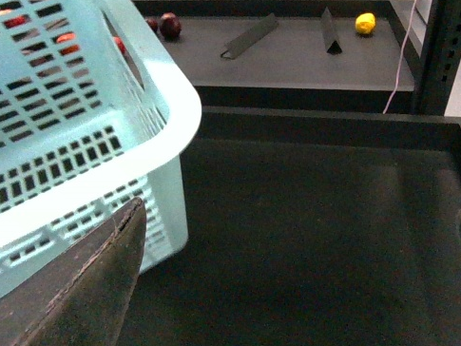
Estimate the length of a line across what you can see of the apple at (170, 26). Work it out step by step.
Actual span: about 9.4 cm
Edge pixels: (170, 12), (170, 39)
Apparent span = 39 - 12 = 27 px
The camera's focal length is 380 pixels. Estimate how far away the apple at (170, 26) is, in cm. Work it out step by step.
Distance = focal length * actual span / apparent span = 380 * 9.4 / 27 = 132.3 cm
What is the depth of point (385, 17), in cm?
146.8
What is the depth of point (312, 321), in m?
0.487
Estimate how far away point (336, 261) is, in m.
0.565
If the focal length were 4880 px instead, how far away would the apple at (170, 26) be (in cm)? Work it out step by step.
Distance = focal length * actual span / apparent span = 4880 * 9.4 / 27 = 1699.0 cm
